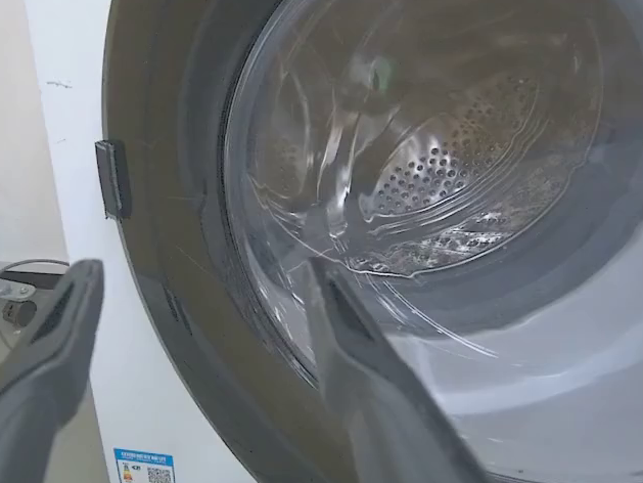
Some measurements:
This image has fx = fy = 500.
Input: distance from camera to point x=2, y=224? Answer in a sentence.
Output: The camera is 96.4 cm from point x=2, y=224.
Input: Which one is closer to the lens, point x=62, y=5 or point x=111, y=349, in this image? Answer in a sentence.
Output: Point x=62, y=5 is closest.
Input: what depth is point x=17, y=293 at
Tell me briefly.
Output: Maybe 94.4 cm.
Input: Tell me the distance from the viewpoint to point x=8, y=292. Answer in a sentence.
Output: The depth is 95.2 cm.
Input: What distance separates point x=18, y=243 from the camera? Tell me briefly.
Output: 98.7 cm from the camera.
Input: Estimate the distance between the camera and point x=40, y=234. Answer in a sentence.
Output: I'd estimate 98.1 cm.
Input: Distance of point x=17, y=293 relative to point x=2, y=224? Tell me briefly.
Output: Around 15.7 cm, point to point.
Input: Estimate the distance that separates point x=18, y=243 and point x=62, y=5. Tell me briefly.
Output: Looks like 83.9 cm.
